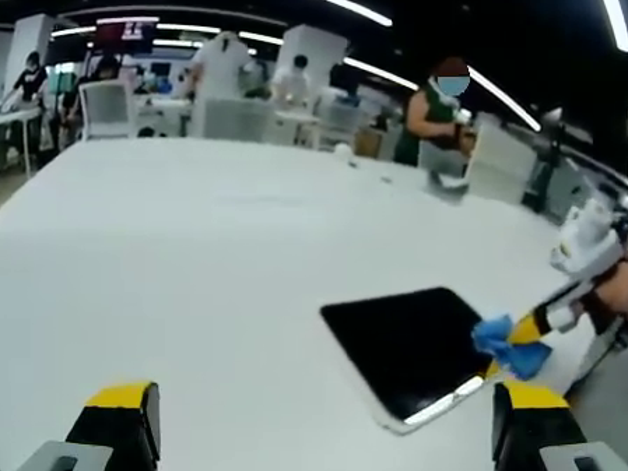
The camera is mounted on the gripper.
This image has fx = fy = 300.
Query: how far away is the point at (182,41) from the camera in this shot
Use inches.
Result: 170.6 in
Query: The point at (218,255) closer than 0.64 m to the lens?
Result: yes
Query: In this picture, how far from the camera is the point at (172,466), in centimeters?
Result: 13.5 cm
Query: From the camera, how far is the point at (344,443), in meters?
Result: 0.182 m
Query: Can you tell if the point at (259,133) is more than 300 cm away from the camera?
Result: no
